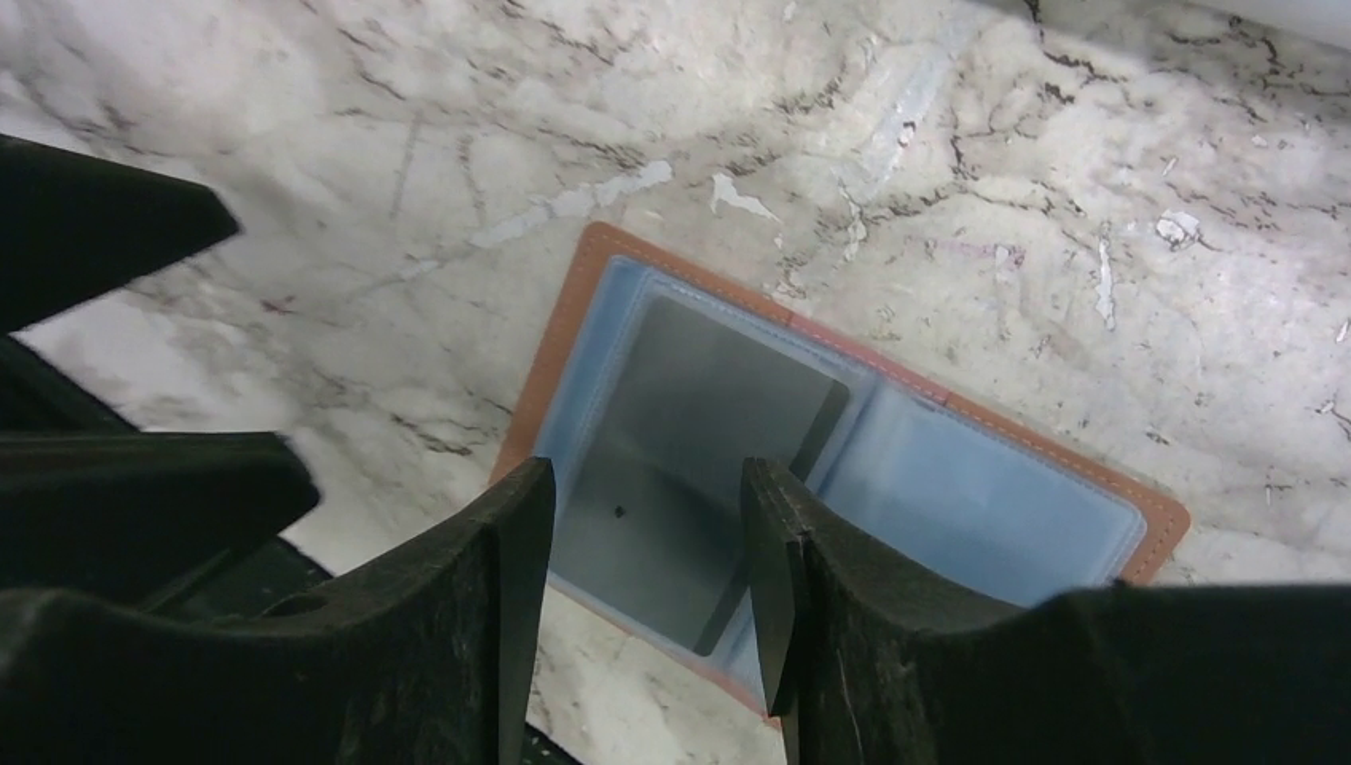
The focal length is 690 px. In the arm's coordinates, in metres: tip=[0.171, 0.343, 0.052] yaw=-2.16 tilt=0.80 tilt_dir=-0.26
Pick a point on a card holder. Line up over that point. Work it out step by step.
Card holder: pixel (687, 381)
Where the gripper would land: (694, 439)
Offset right in the image ~ -0.002 m
Offset up in the image ~ 0.016 m
Image right, in the arm's axes = (cos(yaw), sin(yaw)) = (cos(-2.16), sin(-2.16)) = (-0.556, -0.831)
Image up, in the arm's axes = (-sin(yaw), cos(yaw)) = (0.831, -0.556)
Move = offset right * image right + offset up * image up = -0.002 * (-0.556, -0.831) + 0.016 * (0.831, -0.556) = (0.014, -0.007) m
Target = tip + move = (0.171, 0.343) + (0.014, -0.007) = (0.185, 0.336) m
Distance to move = sqrt(0.014**2 + (-0.007)**2) = 0.016 m
Lined up already (within 0.02 m)? 0.016 < 0.02, so yes
